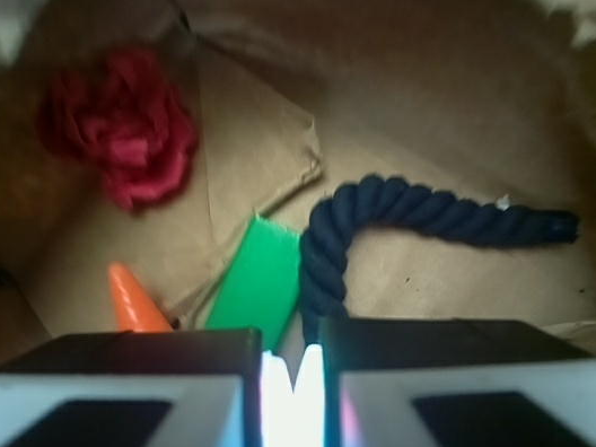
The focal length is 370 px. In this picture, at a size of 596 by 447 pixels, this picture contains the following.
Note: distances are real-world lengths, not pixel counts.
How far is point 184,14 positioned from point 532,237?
0.162m

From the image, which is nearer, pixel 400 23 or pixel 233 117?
pixel 400 23

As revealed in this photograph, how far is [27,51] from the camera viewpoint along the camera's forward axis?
0.374ft

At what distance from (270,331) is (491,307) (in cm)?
8.4

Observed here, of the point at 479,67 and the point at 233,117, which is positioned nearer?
the point at 479,67

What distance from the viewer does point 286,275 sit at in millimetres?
139

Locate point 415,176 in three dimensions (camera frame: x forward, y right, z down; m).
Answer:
(0.151, 0.047, -0.019)

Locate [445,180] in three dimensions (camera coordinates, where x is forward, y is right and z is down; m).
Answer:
(0.150, 0.059, -0.017)

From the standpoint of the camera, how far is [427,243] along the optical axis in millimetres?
149

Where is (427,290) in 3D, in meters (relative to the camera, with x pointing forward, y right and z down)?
(0.146, 0.050, 0.026)

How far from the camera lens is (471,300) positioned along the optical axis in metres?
0.143

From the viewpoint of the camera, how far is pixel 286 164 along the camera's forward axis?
6.19 inches

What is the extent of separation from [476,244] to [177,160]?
124 mm

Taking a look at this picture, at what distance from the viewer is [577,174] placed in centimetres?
13.1

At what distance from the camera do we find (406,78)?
0.461 ft

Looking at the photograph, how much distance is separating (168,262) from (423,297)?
105 mm

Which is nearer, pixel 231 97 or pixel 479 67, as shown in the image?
pixel 479 67

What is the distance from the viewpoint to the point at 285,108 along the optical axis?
16.0cm

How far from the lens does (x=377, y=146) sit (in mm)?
155

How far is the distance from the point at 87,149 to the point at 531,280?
0.173 metres

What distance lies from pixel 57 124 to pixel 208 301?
0.291 ft
